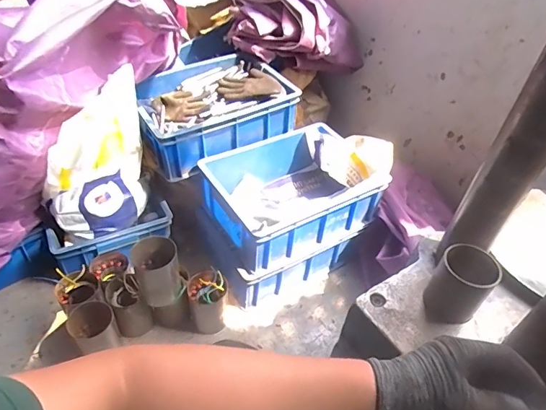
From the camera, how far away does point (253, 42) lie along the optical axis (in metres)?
1.188

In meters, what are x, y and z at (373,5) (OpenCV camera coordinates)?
(0.304, -0.605, 1.283)

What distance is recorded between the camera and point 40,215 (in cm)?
97.0

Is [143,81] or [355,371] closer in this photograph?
[355,371]

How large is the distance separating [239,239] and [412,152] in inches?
25.65

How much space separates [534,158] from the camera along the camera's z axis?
0.488 metres

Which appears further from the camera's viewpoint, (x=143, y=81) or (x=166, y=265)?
(x=143, y=81)

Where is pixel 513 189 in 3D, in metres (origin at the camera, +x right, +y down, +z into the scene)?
(0.298, -0.019, 0.521)

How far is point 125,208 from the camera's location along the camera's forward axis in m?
1.010

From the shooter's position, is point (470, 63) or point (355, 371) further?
point (470, 63)

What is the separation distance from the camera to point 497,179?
1.725 feet

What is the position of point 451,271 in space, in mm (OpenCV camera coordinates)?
(234, 86, 549)

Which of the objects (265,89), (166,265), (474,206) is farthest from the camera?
(265,89)

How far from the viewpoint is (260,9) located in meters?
1.184

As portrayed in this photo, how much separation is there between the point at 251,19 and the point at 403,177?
61.2 cm

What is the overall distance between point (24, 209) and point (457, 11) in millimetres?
1144

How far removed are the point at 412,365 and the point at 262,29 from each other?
41.71 inches

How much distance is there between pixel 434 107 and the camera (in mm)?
1230

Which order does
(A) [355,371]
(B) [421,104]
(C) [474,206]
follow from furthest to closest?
(B) [421,104] → (C) [474,206] → (A) [355,371]

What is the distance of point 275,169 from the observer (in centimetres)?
118.8

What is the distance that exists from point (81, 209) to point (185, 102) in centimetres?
38.1

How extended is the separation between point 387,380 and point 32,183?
0.777 metres

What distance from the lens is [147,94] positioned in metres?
1.154
